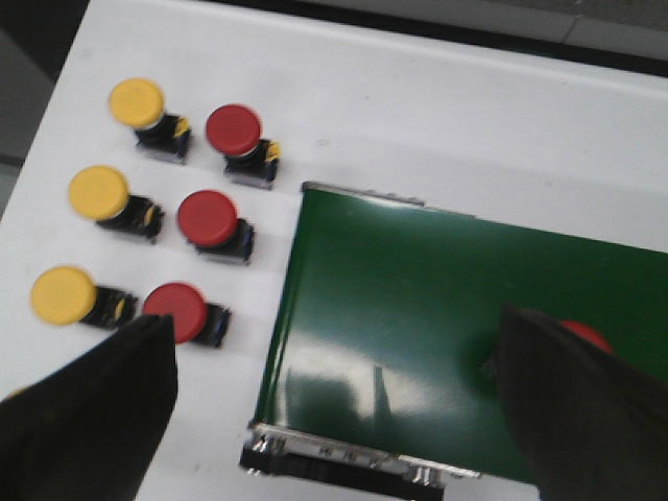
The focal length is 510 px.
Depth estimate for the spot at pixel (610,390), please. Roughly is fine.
0.08m or so.
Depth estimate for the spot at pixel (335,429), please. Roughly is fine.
0.29m or so.
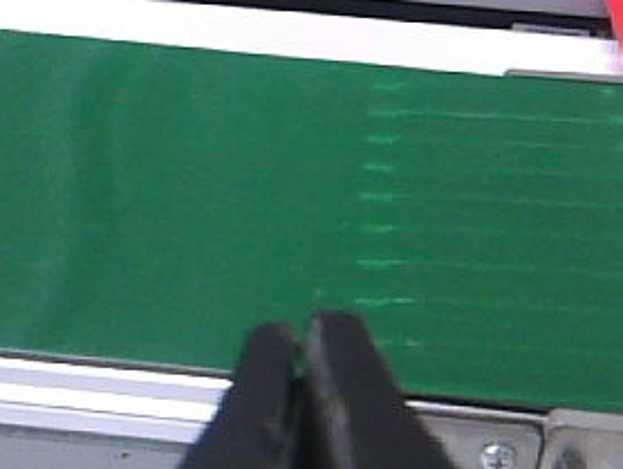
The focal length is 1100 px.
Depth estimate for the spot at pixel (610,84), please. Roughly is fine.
0.36m or so.
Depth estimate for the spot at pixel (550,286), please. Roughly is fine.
0.28m or so.
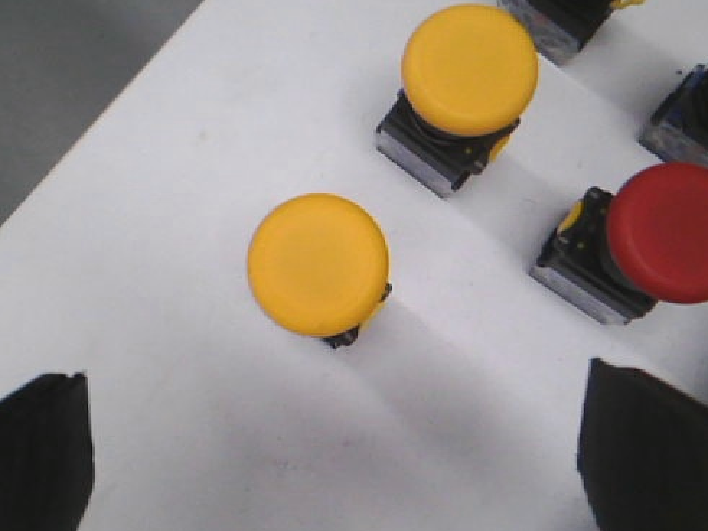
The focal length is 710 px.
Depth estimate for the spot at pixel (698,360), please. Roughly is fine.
0.26m or so.
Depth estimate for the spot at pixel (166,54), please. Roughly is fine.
0.27m or so.
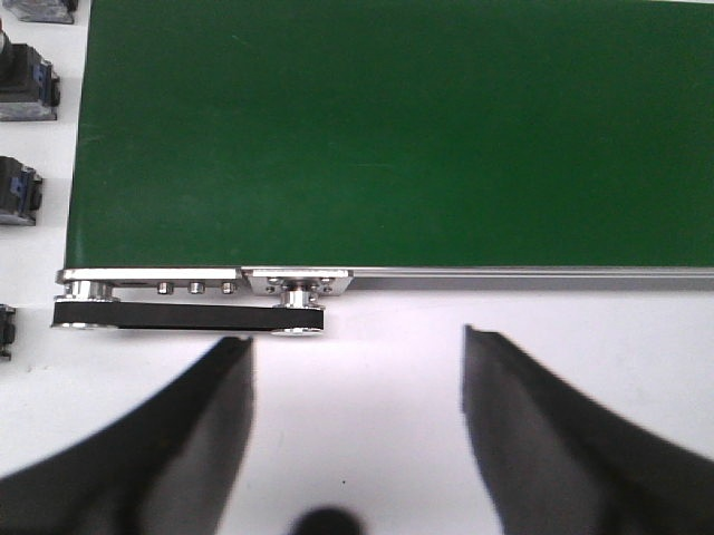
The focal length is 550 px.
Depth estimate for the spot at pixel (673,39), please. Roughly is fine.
0.30m or so.
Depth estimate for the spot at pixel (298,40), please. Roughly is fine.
0.28m or so.
